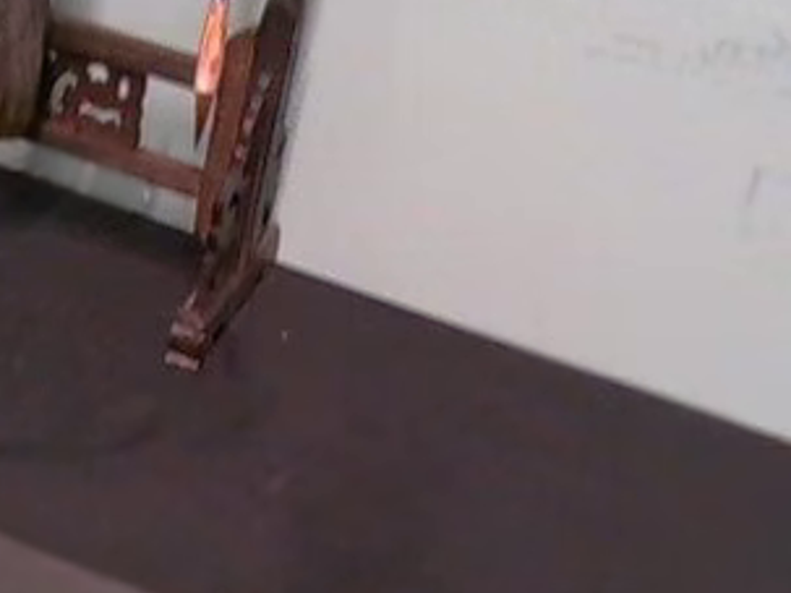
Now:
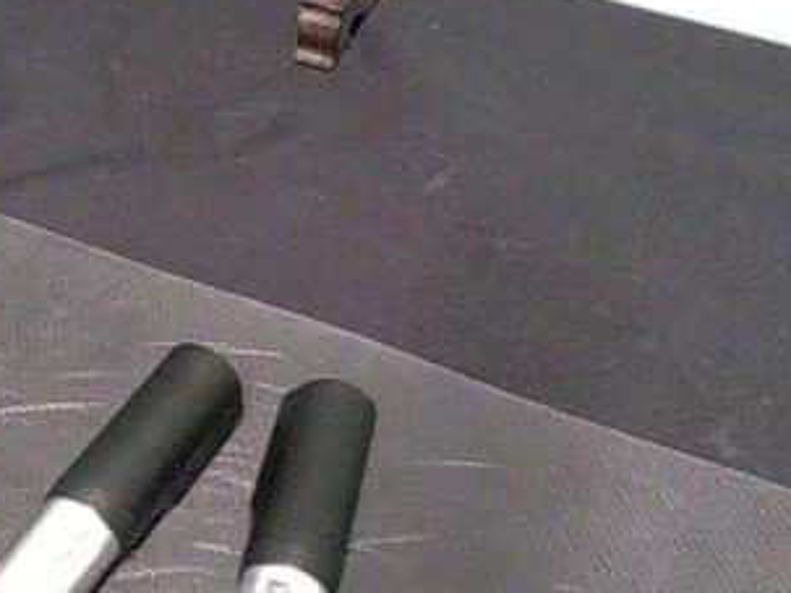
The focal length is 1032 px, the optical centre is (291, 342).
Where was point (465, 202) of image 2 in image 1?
[299, 499]
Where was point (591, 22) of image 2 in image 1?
[413, 336]
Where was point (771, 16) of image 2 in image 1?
[554, 341]
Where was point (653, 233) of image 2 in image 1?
[448, 531]
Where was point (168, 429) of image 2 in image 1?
out of view
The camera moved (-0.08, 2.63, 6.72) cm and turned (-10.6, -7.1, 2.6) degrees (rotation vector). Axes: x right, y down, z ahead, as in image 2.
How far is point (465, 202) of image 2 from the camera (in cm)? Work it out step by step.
Match in image 1: (299, 499)
Lens distortion: small
Corrected for the turn = (299, 499) rotated by (10.6, 7.1, -2.6) degrees = (430, 304)
Parallax in y = 304 − 202 = 102 px
Pixels from centre = 304 − 342 = -38 px
Depth = (focal length × move down − pixels from centre × move ahead) / parallax = (1032 × 2.63 − (-38) × 6.72) / 102 = (2714.16 − (-255.36)) / 102 = 2969.52 / 102 = 29.1 cm
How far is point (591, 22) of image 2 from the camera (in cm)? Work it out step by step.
Match in image 1: (413, 336)
Lens distortion: small
Corrected for the turn = (413, 336) rotated by (10.6, 7.1, -2.6) degrees = (544, 131)
Parallax in y = 131 − 22 = 109 px
Pixels from centre = 131 − 342 = -211 px
Depth = (focal length × move down − pixels from centre × move ahead) / parallax = (1032 × 2.63 − (-211) × 6.72) / 109 = (2714.16 − (-1417.92)) / 109 = 4132.08 / 109 = 37.9 cm
